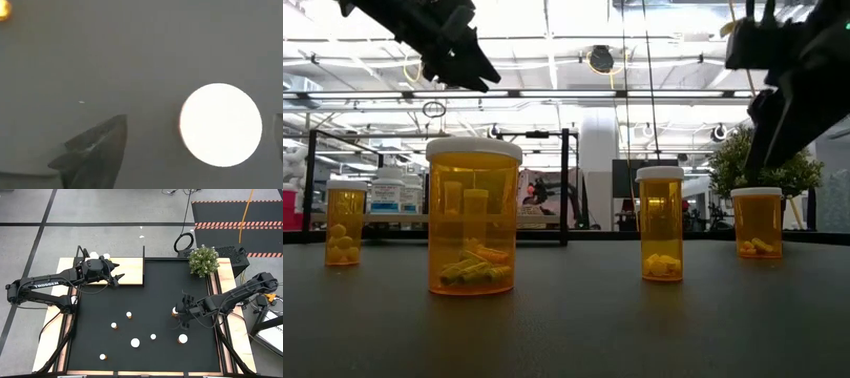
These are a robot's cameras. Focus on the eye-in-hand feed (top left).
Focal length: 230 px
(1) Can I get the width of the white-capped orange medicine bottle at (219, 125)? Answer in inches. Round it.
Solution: 2 in
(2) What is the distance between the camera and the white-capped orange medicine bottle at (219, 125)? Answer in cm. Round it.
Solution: 13 cm
